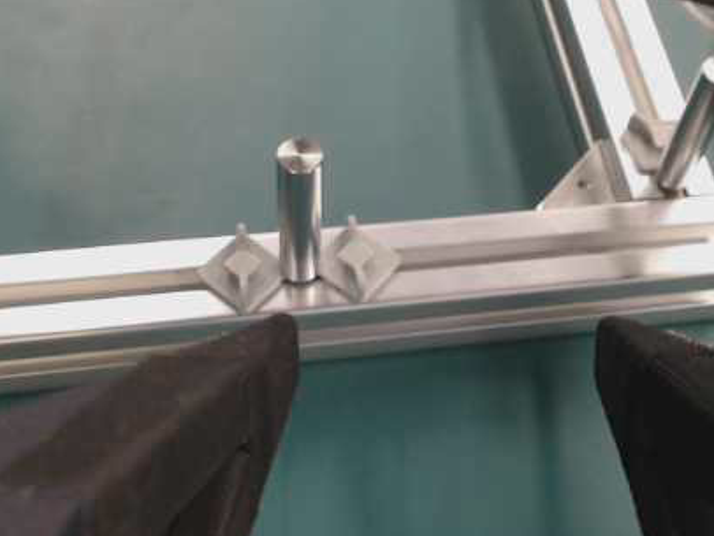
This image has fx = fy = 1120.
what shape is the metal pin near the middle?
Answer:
It's a cylinder with a flat round top.
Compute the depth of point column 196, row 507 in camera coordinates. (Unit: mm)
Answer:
The camera is 138 mm from point column 196, row 507.
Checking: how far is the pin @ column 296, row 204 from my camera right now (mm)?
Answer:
Roughly 296 mm from the viewpoint.
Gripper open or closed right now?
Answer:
It's open, with a wide gap between the fingers.
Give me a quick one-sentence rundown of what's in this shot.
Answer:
Two dark gripper fingers are in front of a slotted metal rail with a shiny metal pin standing between two small plates, with another rail and pin at the right and a teal surface behind.
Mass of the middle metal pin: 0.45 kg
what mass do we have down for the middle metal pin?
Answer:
0.45 kg
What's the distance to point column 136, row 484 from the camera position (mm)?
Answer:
Around 104 mm.
